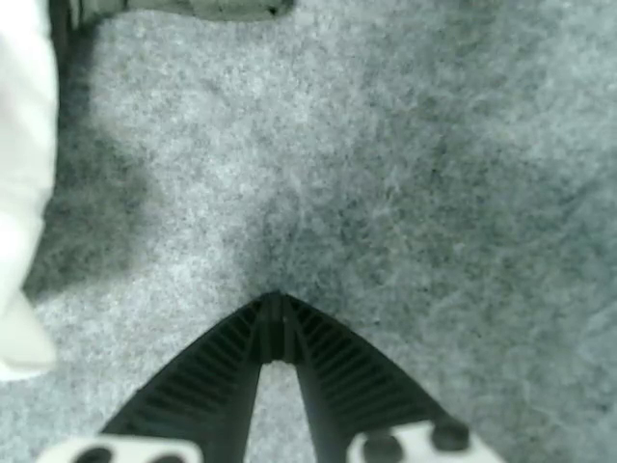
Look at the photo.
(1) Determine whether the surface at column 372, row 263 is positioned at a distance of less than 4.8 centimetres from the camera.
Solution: No.
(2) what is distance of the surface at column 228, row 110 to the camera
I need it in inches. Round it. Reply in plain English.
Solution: The range from the camera to the surface at column 228, row 110 is 4 inches.
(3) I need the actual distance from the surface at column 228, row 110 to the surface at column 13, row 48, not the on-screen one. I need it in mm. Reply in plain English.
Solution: From the surface at column 228, row 110 to the surface at column 13, row 48 it is 45 millimetres.
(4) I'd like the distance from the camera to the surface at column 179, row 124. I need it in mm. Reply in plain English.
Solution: From where the picture was taken, the surface at column 179, row 124 is about 107 millimetres away.
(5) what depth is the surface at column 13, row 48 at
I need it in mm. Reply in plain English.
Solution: From the viewpoint of this photo, the surface at column 13, row 48 is 87 millimetres away.
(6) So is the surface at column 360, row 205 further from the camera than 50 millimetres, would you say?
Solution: Yes.
